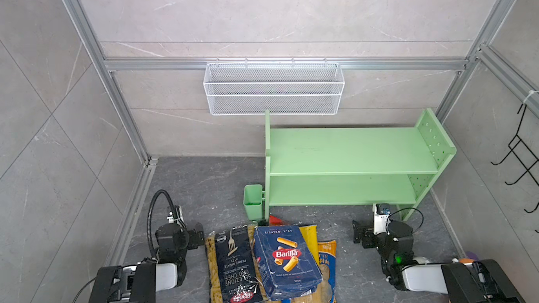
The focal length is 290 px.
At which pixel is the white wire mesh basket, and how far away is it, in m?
(322, 93), 0.896 m
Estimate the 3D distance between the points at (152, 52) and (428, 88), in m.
0.955
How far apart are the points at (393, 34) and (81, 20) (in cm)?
92.3
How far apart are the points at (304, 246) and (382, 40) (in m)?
0.681
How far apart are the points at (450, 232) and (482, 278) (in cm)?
60.7
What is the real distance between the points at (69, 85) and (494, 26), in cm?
123.6
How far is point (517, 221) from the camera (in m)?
0.794
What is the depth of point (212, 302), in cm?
81.3
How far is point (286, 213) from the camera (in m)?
1.048
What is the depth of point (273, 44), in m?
0.896
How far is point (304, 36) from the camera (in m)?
0.876
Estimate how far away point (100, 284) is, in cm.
47.7
